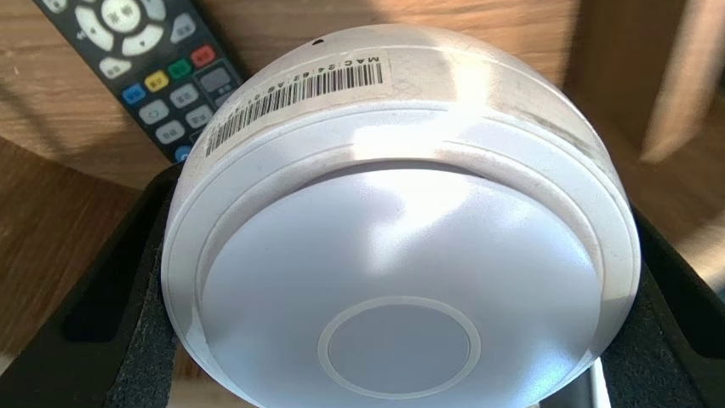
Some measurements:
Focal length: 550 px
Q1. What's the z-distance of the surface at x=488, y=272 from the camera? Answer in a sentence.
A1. Measured from the camera, the surface at x=488, y=272 is 3 in away.

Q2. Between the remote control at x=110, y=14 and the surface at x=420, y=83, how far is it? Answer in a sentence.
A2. The distance of the surface at x=420, y=83 from the remote control at x=110, y=14 is about 6 in.

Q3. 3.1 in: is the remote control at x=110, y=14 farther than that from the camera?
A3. Yes.

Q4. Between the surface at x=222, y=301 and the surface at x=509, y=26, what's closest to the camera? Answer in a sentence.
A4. Comparing how far the surface at x=222, y=301 and the surface at x=509, y=26 are from the camera, the nearer is the surface at x=222, y=301.

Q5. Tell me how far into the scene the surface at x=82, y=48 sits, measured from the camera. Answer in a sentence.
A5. By my estimate, the surface at x=82, y=48 is 8 in from the camera.

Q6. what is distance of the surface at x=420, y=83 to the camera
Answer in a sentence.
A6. The camera is separated from the surface at x=420, y=83 by 3 in.

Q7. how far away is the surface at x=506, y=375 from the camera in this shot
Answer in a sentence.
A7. In this image, the depth of the surface at x=506, y=375 is roughly 4 in.

